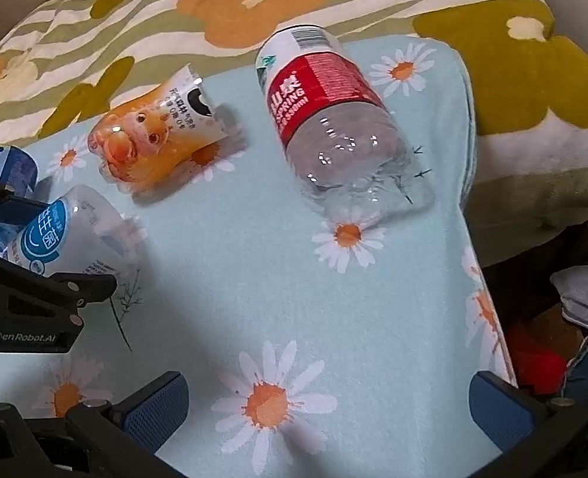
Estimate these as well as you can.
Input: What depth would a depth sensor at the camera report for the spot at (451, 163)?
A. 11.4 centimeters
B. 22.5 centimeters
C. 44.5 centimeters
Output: B
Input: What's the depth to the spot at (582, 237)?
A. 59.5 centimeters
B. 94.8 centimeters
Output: A
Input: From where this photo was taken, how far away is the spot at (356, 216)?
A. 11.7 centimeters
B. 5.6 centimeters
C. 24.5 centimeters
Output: C
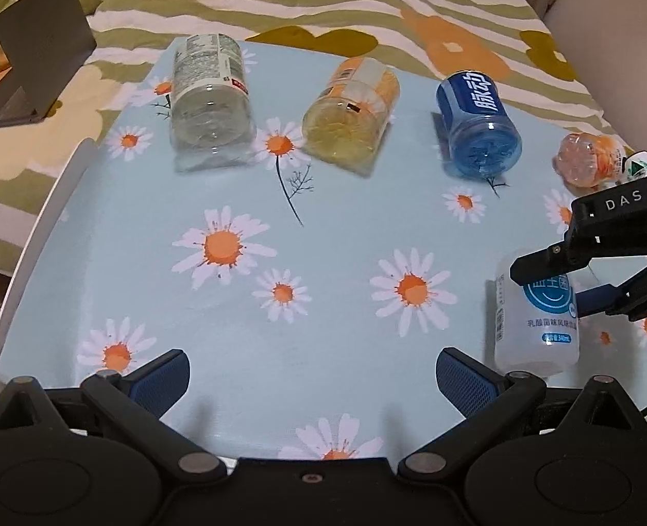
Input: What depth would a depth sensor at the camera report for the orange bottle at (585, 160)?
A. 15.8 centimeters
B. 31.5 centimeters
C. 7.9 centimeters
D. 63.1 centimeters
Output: B
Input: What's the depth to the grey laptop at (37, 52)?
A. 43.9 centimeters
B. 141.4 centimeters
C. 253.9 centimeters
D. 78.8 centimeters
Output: A
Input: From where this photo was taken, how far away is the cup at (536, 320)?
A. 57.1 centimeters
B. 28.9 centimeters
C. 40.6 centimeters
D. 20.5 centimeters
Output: D
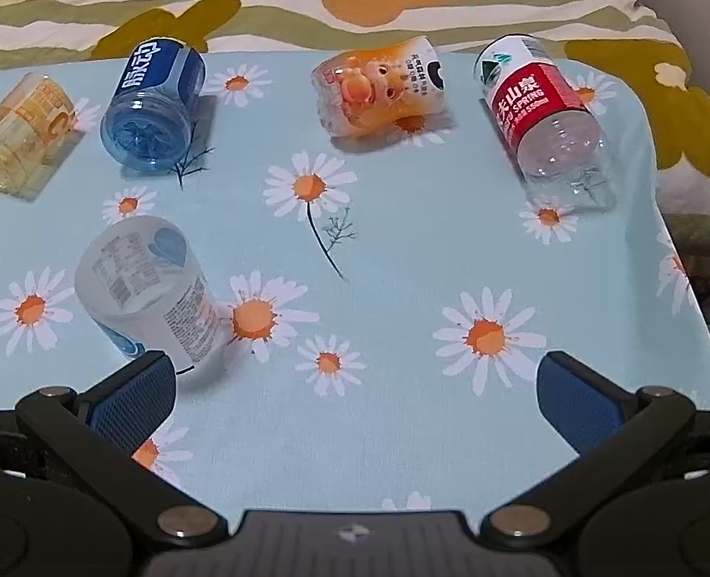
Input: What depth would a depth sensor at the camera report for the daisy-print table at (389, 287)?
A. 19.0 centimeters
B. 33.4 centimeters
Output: B
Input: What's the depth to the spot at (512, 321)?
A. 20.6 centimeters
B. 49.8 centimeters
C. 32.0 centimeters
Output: C
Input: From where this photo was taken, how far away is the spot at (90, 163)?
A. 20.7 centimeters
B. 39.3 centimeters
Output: B
